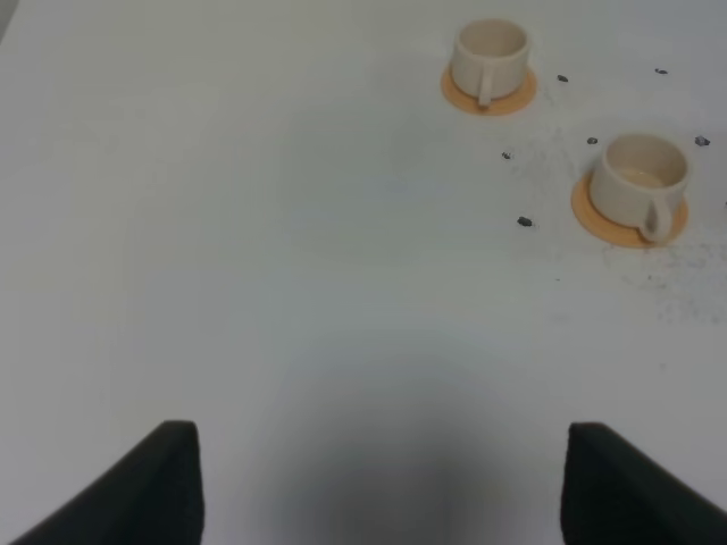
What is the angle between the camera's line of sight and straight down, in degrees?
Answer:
36°
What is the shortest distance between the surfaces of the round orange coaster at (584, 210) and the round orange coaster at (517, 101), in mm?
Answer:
82 millimeters
